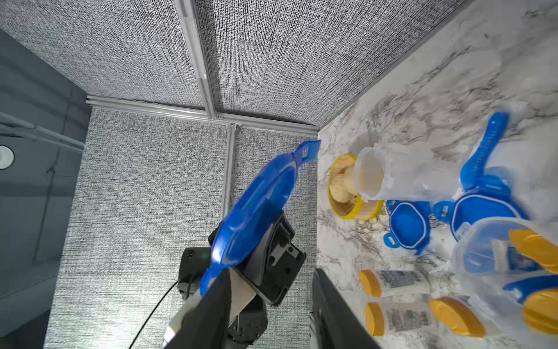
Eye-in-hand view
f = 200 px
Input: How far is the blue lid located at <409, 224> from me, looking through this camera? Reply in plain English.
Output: It's roughly 15.4 in from the lens.
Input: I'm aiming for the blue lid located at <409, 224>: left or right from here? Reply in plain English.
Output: Confirmed: right.
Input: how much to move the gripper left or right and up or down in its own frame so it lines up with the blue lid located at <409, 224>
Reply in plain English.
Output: Move the gripper 10.8 in to the right and 7.1 in down.
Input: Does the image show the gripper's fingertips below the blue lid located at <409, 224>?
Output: Yes.
